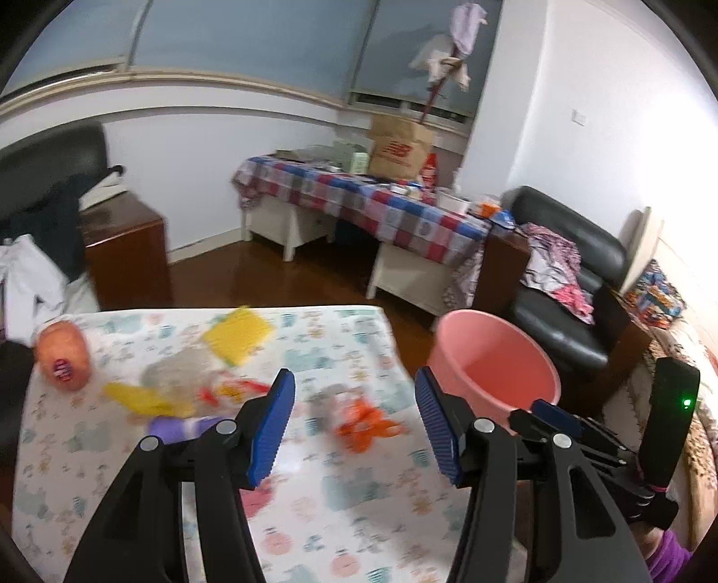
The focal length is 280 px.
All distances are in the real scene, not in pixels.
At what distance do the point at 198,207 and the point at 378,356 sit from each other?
52.88 inches

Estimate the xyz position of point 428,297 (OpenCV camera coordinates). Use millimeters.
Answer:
(323, -36, 1217)

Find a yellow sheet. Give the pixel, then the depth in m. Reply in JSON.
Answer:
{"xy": [237, 334], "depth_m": 0.313}

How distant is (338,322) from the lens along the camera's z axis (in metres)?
0.399

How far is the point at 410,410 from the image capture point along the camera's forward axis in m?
0.296

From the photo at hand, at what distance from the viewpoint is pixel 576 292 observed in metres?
1.016

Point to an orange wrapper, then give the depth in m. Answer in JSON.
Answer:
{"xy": [363, 422], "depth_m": 0.241}

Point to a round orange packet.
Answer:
[62,358]

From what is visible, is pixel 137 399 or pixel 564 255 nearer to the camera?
pixel 137 399

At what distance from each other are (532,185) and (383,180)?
35.23 inches

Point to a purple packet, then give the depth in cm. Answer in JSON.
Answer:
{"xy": [179, 425], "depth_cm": 18.7}

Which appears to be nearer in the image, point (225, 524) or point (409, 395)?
point (225, 524)

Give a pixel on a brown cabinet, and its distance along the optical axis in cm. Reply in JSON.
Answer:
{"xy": [125, 250], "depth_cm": 37.5}

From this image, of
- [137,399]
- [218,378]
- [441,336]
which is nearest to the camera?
[137,399]

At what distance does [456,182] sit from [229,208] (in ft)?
4.032

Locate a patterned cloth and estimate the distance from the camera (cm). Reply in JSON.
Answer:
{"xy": [350, 493], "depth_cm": 20.9}

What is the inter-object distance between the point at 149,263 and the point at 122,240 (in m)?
0.083

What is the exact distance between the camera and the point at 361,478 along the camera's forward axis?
224 millimetres

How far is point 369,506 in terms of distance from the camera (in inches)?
7.90

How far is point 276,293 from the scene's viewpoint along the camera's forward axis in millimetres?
1251

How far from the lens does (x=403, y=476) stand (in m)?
0.231

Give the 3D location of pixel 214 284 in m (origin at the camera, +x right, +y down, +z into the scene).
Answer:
(-0.674, -0.095, 1.189)

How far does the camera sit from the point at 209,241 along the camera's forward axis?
1392 millimetres
